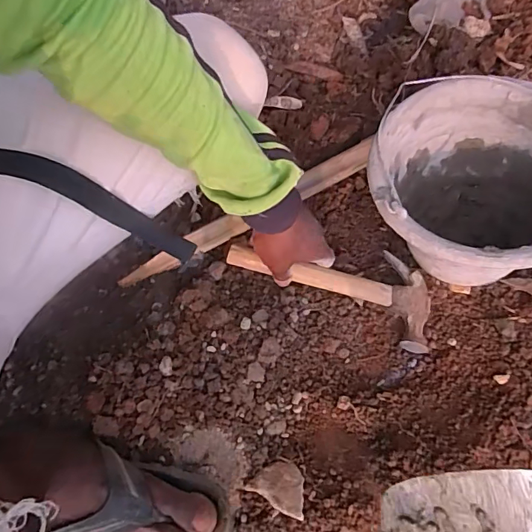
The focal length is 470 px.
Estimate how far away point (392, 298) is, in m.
0.56
